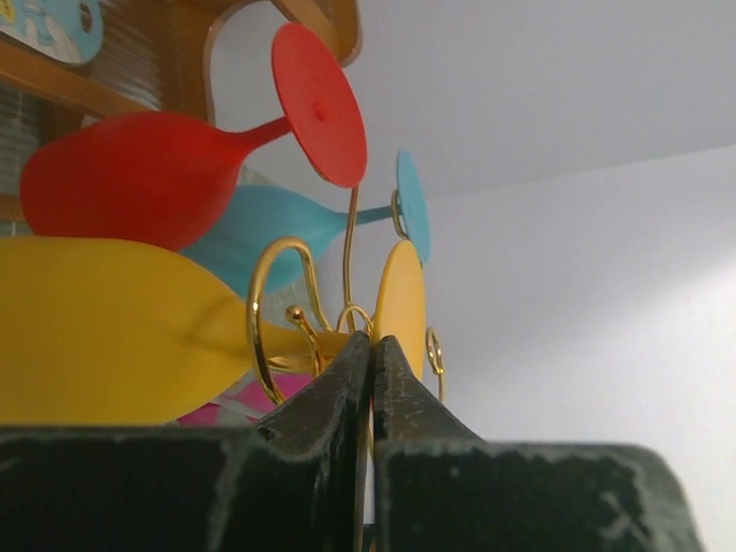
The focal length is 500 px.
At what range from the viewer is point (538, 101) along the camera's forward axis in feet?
2.18

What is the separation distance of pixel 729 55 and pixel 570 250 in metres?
0.38

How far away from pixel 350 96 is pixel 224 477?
0.804 feet

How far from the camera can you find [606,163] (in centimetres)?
87.4

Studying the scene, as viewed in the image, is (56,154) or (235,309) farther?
(56,154)

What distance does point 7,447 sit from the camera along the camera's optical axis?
0.114 feet

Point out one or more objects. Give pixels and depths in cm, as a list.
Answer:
- yellow bowl (71,328): 16.7 cm

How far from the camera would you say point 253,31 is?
1.591 feet

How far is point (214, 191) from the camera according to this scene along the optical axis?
0.26 metres

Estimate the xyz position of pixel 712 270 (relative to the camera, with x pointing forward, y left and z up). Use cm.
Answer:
(80.3, -58.5, 0.9)

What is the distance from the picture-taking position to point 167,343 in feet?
0.55

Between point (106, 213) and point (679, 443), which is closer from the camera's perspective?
point (106, 213)

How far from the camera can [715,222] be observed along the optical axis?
0.81 metres

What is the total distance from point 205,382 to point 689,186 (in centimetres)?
92.6

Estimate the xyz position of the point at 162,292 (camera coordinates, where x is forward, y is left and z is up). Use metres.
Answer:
(0.173, 0.069, -0.006)

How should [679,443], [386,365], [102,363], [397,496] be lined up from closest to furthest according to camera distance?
[397,496]
[386,365]
[102,363]
[679,443]

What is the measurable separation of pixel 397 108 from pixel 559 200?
1.353 ft

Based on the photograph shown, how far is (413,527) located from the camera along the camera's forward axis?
3.0cm
